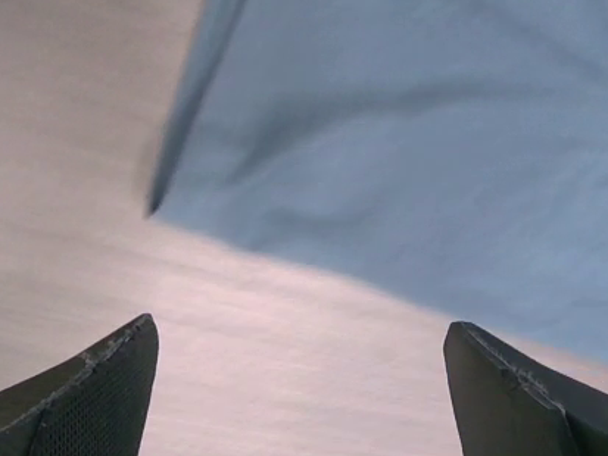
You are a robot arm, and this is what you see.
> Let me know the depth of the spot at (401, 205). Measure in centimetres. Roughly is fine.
31 cm
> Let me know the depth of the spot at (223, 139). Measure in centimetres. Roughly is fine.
28 cm
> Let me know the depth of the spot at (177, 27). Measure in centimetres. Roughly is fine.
27 cm
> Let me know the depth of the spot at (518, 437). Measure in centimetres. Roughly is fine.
9 cm
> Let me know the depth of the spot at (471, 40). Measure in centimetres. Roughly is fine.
29 cm
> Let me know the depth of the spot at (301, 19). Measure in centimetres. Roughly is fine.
28 cm
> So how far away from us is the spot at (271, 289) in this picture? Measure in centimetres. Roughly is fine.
31 cm
